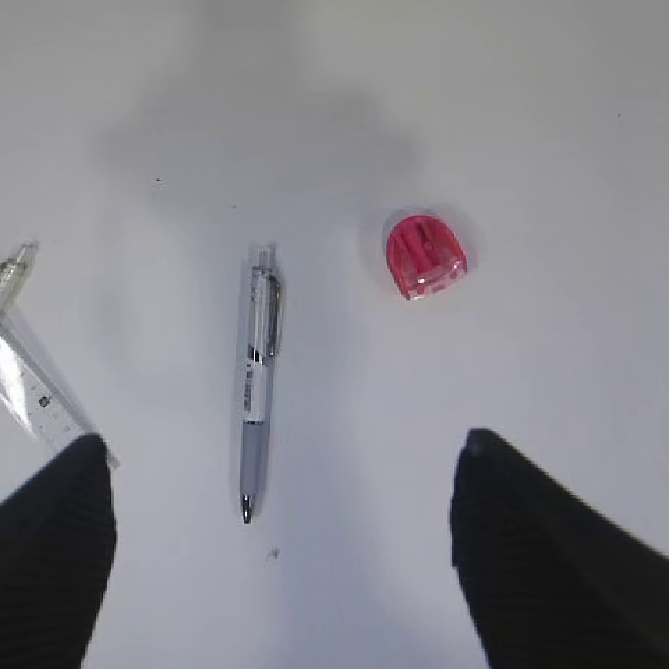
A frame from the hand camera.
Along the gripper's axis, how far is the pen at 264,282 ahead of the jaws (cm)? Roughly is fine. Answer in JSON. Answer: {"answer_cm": 24}
